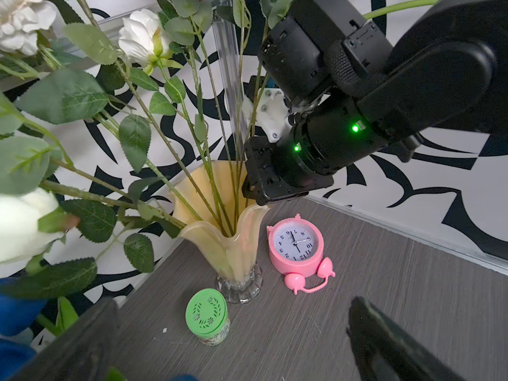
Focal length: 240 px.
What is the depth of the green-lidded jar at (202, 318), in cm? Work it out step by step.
Actual size ≈ 6.7 cm
Opposite edges: (186, 321), (227, 314)
Size in the image = √((227 − 186)² + (321 − 314)²) = 42 px
Depth = focal length × actual size ÷ size in the image = 240 × 6.7 ÷ 42 = 38.3 cm
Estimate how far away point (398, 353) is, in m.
0.073
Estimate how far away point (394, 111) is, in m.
0.138
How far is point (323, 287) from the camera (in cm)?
43.8
